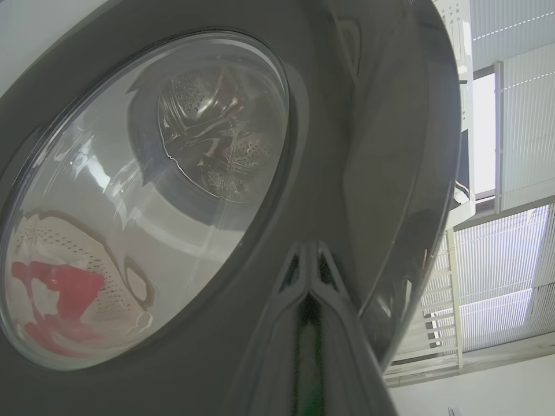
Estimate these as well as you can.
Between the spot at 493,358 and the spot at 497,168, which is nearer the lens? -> The spot at 497,168
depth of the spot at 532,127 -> 1.14 m
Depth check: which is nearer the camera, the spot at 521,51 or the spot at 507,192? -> The spot at 521,51
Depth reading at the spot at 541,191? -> 1.35 m
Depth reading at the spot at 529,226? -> 1.51 m
